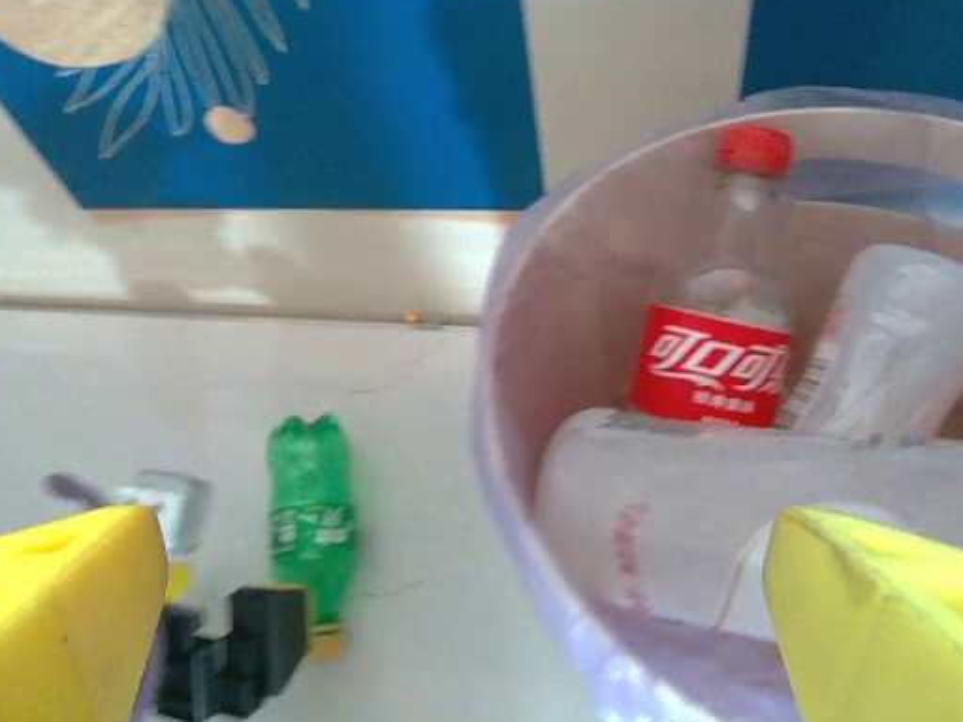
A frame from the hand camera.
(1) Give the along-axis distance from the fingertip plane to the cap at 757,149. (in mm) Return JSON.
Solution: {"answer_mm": 238}
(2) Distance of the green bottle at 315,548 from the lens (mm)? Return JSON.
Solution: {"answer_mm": 493}
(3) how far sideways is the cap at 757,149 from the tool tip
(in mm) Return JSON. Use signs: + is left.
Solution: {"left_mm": -125}
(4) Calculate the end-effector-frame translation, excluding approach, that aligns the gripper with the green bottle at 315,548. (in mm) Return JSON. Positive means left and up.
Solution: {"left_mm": 98, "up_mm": -309}
